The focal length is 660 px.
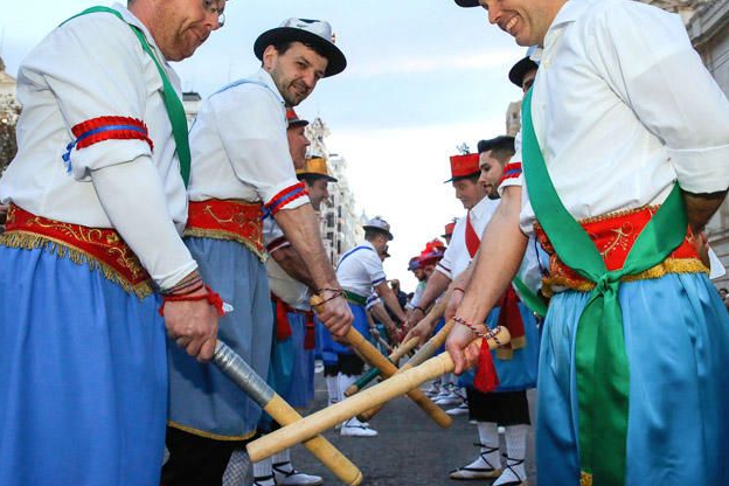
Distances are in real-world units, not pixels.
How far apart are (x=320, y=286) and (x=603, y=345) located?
1643 mm

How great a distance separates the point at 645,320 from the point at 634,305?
0.06m

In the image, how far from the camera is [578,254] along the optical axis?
6.60ft

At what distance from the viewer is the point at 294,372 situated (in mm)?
4512

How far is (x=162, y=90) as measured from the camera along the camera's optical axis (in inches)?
90.8

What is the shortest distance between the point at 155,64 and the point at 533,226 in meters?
1.40

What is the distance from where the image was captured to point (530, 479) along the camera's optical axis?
4874mm

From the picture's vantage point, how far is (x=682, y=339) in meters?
1.80

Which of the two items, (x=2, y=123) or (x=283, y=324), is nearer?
(x=283, y=324)

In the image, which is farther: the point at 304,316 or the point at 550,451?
the point at 304,316

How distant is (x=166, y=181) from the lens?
2268 millimetres

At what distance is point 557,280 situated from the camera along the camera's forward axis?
2.19 m

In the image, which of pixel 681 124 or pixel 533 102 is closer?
pixel 681 124

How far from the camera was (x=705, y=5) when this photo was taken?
28031mm

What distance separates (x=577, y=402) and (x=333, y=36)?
260 centimetres

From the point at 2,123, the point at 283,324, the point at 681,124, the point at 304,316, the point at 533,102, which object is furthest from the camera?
the point at 2,123

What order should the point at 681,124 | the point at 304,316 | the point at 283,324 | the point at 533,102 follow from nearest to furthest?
1. the point at 681,124
2. the point at 533,102
3. the point at 283,324
4. the point at 304,316

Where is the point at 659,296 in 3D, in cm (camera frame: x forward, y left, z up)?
(187, -85, -15)

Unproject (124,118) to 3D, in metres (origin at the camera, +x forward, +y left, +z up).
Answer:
(1.97, 0.71, 0.37)

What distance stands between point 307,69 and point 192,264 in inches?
79.5

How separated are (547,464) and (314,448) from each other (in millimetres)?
748

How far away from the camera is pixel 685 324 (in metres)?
1.82

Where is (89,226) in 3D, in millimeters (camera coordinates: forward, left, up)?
(2064, 845, 53)
